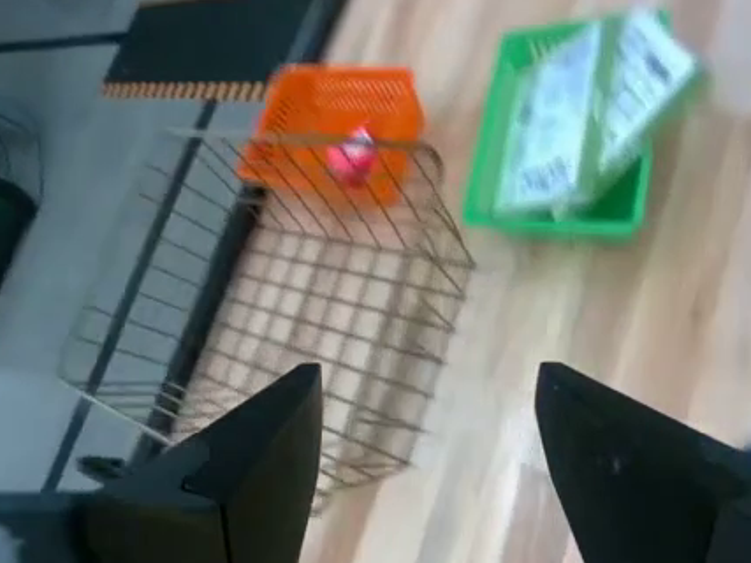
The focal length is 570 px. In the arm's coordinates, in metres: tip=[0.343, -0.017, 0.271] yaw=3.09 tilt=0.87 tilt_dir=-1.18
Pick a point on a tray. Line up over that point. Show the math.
Tray: at (616, 226)
Spot straight below the gripper: (612, 493)
Error right in the picture ~ 0.031 m
Error up in the picture ~ 0.142 m
Picture right, in the arm's axes = (cos(yaw), sin(yaw)) = (cos(3.09), sin(3.09)) = (-0.999, 0.052)
Picture up, in the arm's axes = (-sin(yaw), cos(yaw)) = (-0.052, -0.999)
Move = error right * picture right + error up * picture up = 0.031 * (-0.999, 0.052) + 0.142 * (-0.052, -0.999) = (-0.038, -0.140) m
Target = tip + move = (0.343, -0.017) + (-0.038, -0.140) = (0.305, -0.157) m
Distance to move = sqrt((-0.038)**2 + (-0.140)**2) = 0.145 m
Lined up before moving (within 0.02 m)? 0.145 >= 0.02, so no
